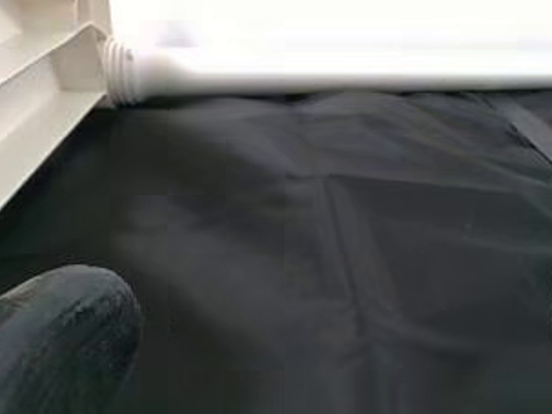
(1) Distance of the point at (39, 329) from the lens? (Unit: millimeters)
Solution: around 78 mm
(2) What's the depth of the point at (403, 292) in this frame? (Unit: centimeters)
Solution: around 27.6 cm
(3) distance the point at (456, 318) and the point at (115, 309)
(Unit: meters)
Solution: around 0.187 m
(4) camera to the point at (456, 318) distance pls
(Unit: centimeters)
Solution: around 25.9 cm
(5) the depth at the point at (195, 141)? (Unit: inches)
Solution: around 17.8 in
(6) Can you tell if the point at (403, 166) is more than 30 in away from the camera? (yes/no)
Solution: no
